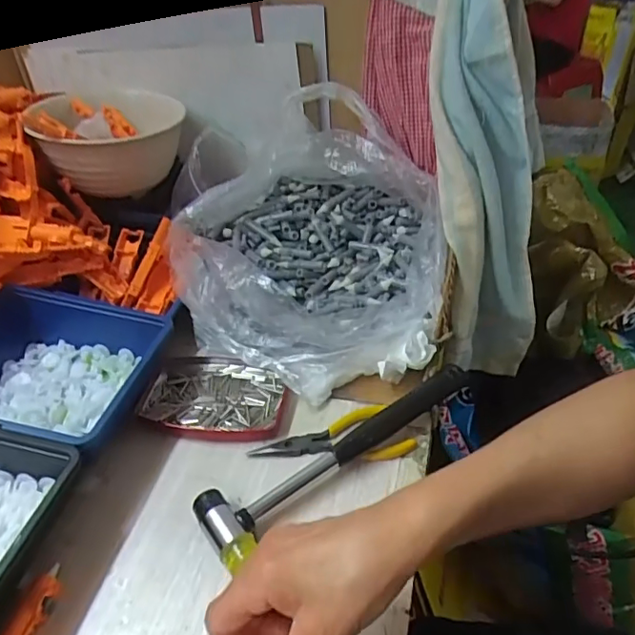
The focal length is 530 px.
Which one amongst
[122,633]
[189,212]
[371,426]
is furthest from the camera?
[189,212]

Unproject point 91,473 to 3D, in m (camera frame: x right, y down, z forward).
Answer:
(-0.178, 0.123, 0.420)

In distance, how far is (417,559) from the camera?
0.846ft

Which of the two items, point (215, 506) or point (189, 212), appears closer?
point (215, 506)

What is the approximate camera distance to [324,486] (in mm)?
389

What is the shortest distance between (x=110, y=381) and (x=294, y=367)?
0.539ft

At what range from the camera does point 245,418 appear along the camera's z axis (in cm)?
44.3

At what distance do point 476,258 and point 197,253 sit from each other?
0.262 meters

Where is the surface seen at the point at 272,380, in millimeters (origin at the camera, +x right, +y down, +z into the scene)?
(-40, 57, 477)

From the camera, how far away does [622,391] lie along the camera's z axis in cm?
33.1

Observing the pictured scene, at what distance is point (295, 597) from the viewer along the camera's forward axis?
254 mm

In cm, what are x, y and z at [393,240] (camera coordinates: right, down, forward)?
(8.0, -8.1, 56.6)

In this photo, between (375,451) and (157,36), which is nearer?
(375,451)

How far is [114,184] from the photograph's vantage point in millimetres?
572

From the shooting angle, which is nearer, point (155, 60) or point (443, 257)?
point (443, 257)

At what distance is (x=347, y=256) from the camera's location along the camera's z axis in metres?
0.571

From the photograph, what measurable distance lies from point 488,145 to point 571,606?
0.655m

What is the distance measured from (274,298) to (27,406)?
0.743 ft

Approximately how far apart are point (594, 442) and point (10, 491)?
37.7 cm

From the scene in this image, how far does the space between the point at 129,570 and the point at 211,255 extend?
10.81 inches

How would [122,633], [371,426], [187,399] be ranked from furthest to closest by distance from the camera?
[187,399]
[371,426]
[122,633]

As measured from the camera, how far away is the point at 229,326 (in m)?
0.482

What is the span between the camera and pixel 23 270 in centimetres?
50.2
